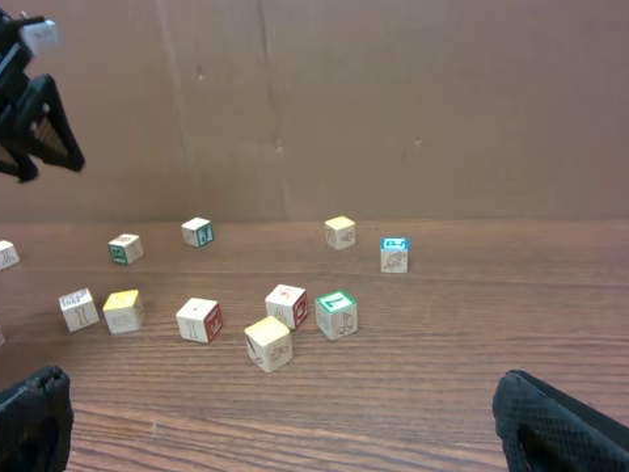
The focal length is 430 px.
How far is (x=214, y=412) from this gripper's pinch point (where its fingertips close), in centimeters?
26.2

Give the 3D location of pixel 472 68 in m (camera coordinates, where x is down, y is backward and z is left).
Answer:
(-0.207, -0.533, -0.195)

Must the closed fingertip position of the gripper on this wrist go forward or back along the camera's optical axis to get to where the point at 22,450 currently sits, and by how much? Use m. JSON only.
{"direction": "back", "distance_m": 0.018}

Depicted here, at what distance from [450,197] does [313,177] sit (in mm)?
194

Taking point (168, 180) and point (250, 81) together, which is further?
point (168, 180)

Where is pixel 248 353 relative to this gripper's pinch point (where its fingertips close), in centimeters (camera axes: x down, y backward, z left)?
(7.2, -28.9, 5.5)

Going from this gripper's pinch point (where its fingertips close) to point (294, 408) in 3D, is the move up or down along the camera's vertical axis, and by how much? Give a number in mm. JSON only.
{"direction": "down", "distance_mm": 97}

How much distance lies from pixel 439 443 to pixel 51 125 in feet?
1.229

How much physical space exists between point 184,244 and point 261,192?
0.459 feet

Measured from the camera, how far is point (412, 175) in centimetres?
60.0

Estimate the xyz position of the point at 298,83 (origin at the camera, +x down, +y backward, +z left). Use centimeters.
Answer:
(-20.6, -57.2, 2.3)

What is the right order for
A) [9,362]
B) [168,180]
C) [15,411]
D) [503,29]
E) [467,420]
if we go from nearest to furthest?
[15,411], [467,420], [9,362], [503,29], [168,180]

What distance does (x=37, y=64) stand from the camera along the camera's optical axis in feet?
2.057

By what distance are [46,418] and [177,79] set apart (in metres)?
0.593

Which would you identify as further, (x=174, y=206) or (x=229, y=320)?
(x=174, y=206)

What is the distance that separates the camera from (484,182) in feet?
1.937

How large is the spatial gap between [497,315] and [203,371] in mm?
275

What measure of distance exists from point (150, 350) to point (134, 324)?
44mm

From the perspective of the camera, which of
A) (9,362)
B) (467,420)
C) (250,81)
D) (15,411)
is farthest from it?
(250,81)

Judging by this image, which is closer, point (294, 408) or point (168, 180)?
point (294, 408)

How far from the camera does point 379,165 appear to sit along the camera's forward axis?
0.601 metres

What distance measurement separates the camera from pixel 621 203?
0.572 meters

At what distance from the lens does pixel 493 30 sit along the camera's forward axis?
0.513 meters

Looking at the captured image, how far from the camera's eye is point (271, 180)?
25.07 inches

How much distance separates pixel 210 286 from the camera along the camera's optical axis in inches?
19.47

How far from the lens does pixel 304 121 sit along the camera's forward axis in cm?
59.1

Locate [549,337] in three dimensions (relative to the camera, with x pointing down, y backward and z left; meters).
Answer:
(0.087, -0.375, -0.202)
